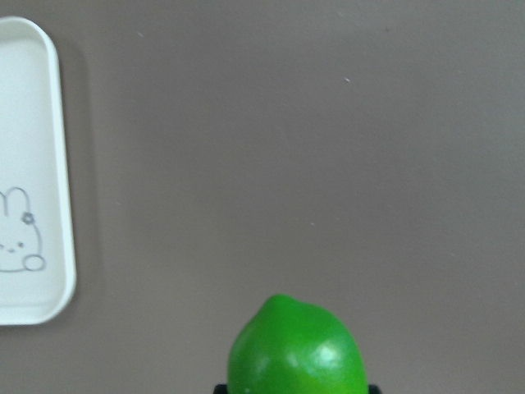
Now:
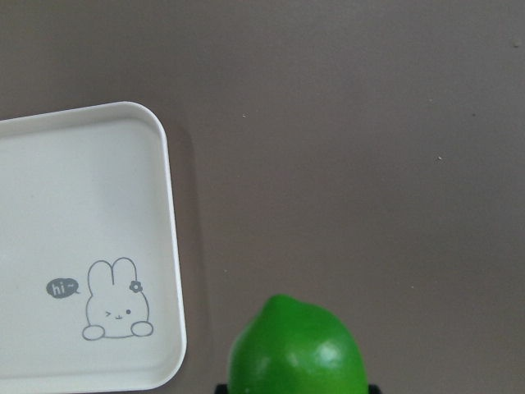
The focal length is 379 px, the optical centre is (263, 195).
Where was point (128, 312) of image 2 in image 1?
[20, 245]
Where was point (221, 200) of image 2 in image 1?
[115, 128]
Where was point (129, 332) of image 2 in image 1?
[20, 266]
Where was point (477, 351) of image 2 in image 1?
[378, 295]
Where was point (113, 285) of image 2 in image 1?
[6, 216]
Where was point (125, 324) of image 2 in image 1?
[17, 257]
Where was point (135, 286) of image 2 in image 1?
[27, 218]
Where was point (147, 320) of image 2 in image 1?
[39, 254]
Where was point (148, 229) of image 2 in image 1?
[42, 158]
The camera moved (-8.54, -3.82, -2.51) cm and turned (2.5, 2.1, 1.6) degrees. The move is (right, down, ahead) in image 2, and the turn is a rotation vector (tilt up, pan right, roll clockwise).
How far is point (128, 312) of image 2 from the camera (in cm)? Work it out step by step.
Match in image 1: (20, 245)
Lens distortion: small
Corrected for the turn = (20, 245) rotated by (-2.5, -2.1, -1.6) degrees = (0, 271)
Parallax in x = 0 - 128 = -128 px
Pixels from centre = 0 - 263 = -263 px
Depth = (focal length × move right - pixels from centre × move ahead) / parallax = (379 × (-8.54) - (-263) × (-2.51)) / (-128) = (-3236.66 - 660.13) / (-128) = -3896.79 / (-128) = 30.4 cm
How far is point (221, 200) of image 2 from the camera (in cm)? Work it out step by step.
Match in image 1: (115, 128)
Lens distortion: small
Corrected for the turn = (115, 128) rotated by (-2.5, -2.1, -1.6) degrees = (98, 148)
Parallax in x = 98 - 221 = -123 px
Pixels from centre = 98 - 263 = -165 px
Depth = (focal length × move right - pixels from centre × move ahead) / parallax = (379 × (-8.54) - (-165) × (-2.51)) / (-123) = (-3236.66 - 414.15) / (-123) = -3650.81 / (-123) = 29.7 cm
